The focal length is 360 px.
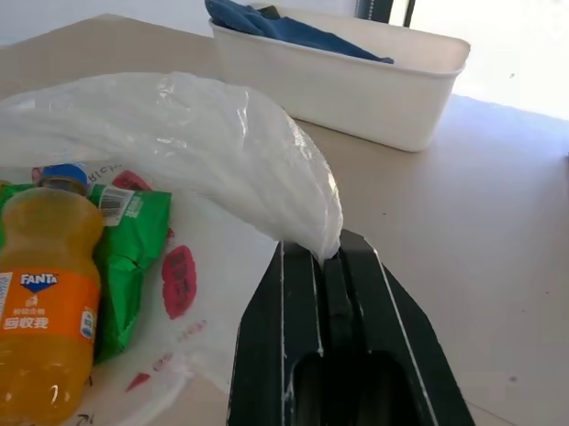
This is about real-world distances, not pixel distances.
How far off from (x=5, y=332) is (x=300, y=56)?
0.322 m

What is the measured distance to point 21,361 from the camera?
0.515 feet

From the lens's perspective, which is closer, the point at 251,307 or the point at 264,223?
the point at 251,307

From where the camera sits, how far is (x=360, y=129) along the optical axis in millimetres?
386

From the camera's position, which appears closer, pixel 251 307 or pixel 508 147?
pixel 251 307

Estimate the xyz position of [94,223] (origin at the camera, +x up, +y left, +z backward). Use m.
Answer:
(-0.007, 0.115, -0.218)

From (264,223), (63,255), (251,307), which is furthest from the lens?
(63,255)

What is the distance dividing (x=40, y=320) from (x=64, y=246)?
0.043 m

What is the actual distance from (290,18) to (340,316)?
43.5 cm

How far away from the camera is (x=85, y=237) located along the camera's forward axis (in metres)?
0.209

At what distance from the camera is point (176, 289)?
0.234 meters

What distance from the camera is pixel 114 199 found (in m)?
0.247

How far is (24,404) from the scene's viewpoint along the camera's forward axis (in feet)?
0.514

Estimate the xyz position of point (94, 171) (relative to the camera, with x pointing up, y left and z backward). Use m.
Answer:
(0.030, 0.138, -0.260)

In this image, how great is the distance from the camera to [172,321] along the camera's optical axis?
21.9 centimetres

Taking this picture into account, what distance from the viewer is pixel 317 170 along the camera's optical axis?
8.6 cm

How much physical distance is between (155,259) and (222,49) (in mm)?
264
